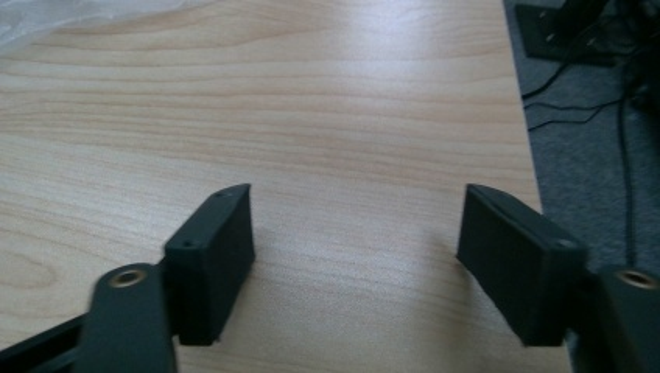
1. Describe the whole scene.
Two black gripper fingers are held apart over a light wood-grain tabletop, with nothing between them. A piece of clear plastic lies at the top left corner. Beyond the table's right edge there is a grey-blue floor with black cables and a dark base on it.
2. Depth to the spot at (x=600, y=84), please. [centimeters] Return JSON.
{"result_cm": 108.8}
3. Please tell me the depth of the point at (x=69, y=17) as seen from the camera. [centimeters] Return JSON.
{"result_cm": 16.1}
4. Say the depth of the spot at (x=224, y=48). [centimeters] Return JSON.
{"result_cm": 15.5}
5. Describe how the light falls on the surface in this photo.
The light is soft, with a pale bluish glare near the top of the wooden surface and faint shadows beside the gripper fingers.
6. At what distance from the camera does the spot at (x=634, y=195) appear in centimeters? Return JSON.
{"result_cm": 89.1}
